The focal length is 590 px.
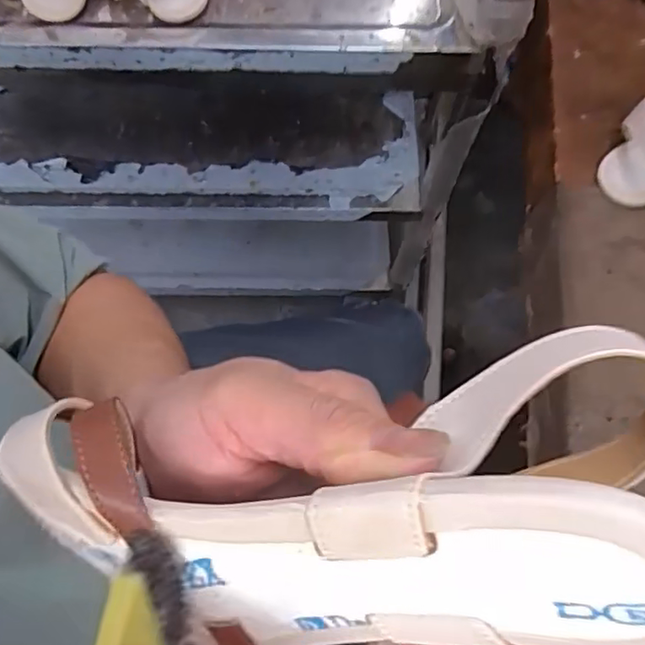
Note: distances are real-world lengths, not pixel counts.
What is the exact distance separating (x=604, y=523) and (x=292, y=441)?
75mm

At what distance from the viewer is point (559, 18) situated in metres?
0.56

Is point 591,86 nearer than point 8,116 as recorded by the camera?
Yes

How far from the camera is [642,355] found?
14.2 centimetres

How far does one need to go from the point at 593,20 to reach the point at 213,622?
61.5cm

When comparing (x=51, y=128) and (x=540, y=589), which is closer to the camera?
(x=540, y=589)

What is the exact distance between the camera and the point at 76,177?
30.30 inches

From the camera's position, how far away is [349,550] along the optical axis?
143 millimetres

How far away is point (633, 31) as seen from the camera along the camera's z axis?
1.832ft

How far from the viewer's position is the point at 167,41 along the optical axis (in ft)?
1.64

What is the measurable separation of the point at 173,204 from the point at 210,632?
651 millimetres

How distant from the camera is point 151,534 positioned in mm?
159

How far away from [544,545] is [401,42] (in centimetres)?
47.9

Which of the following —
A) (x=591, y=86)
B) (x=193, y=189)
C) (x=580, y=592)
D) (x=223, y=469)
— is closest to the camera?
(x=580, y=592)

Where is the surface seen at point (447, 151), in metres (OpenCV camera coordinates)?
(0.136, -0.187, 0.635)

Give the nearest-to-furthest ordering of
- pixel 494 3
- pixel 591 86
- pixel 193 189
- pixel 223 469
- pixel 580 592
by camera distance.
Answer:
pixel 580 592 < pixel 223 469 < pixel 494 3 < pixel 591 86 < pixel 193 189

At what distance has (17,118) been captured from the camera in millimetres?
812

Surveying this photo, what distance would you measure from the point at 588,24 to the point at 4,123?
739 mm

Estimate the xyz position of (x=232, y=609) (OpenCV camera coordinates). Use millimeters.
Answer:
(-26, 82, 170)

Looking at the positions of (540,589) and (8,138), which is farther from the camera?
(8,138)

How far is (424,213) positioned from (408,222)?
0.099 ft

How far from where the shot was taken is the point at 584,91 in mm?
539

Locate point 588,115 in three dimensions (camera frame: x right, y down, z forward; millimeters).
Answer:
(241, -188, 530)
